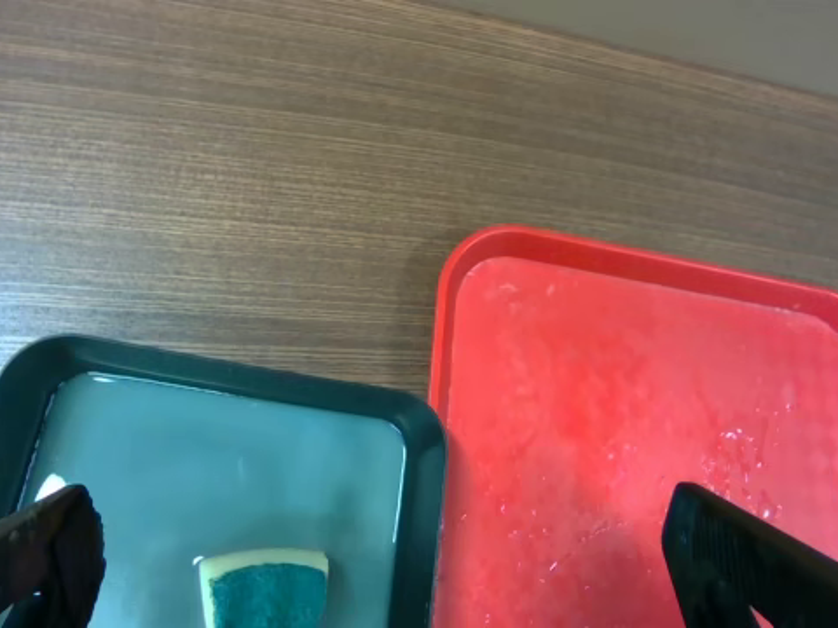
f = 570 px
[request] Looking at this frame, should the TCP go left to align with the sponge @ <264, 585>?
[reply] Yep.
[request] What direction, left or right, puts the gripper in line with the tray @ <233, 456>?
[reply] left
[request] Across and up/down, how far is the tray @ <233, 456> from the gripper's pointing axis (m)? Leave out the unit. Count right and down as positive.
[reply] -0.071, 0.106
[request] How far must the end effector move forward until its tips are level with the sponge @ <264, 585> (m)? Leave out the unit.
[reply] 0.087
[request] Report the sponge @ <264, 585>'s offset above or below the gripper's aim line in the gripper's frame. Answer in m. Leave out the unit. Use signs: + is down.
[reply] 0.128
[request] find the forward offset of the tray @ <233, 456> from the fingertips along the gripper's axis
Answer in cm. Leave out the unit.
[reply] 14.1
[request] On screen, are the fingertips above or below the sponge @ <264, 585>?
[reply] Above.
